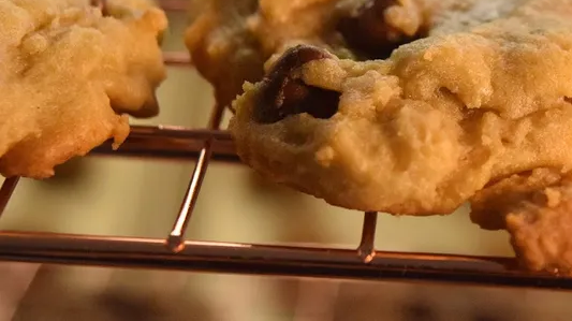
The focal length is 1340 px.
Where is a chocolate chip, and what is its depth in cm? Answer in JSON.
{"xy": [294, 89], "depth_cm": 14.6}
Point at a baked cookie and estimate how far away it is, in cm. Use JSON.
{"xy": [497, 76], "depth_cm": 14.6}
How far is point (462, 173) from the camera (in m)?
0.142
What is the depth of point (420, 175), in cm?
13.9
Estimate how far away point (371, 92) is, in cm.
14.4
